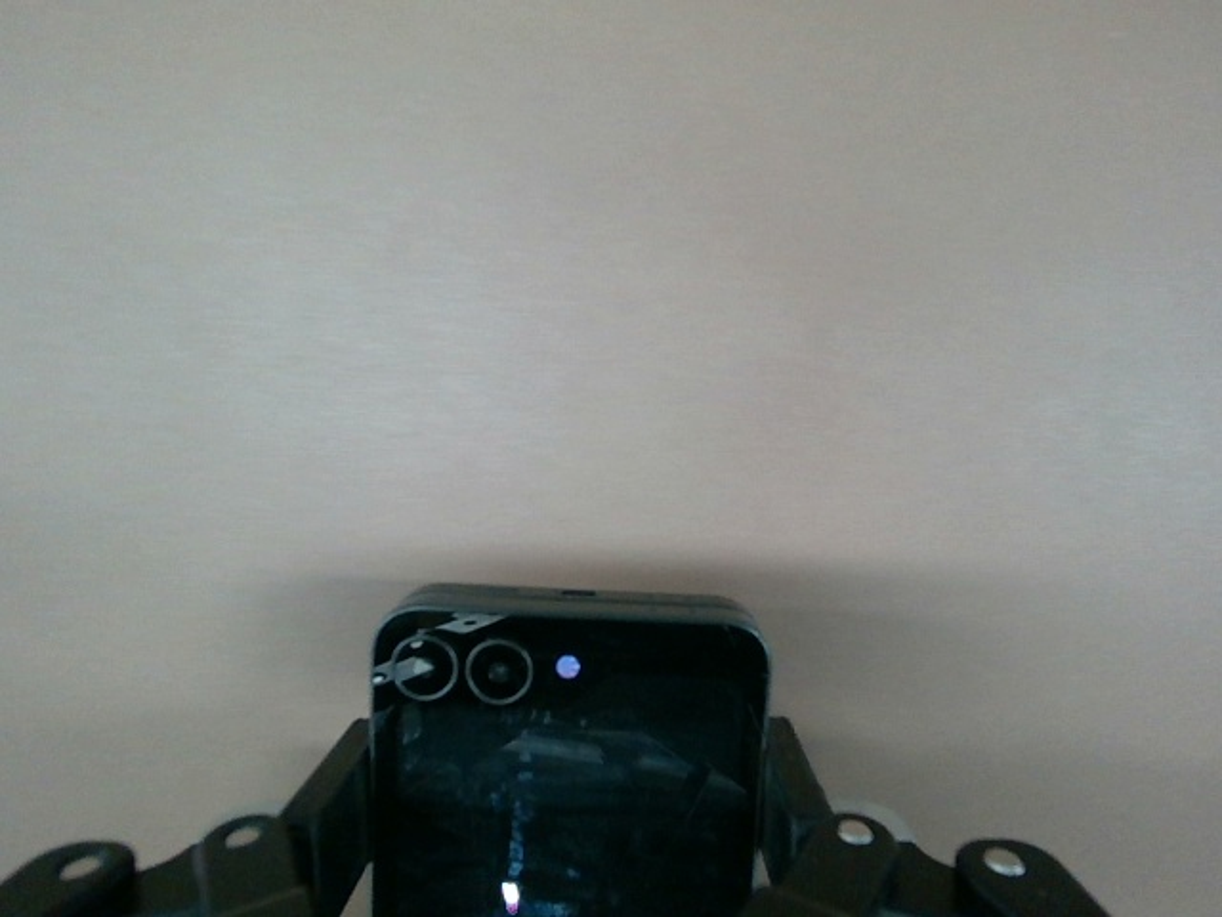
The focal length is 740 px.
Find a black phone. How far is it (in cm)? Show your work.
Location: (566, 736)
Edges: (373, 750), (762, 750)
Span in pixels = 762 − 373 = 389 px
True span ≈ 6.9 cm
Distance = focal length × true span ÷ span in pixels = 740 × 6.9 ÷ 389 = 13.1 cm
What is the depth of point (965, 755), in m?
0.193
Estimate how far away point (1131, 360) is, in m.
0.195
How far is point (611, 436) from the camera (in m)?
0.186
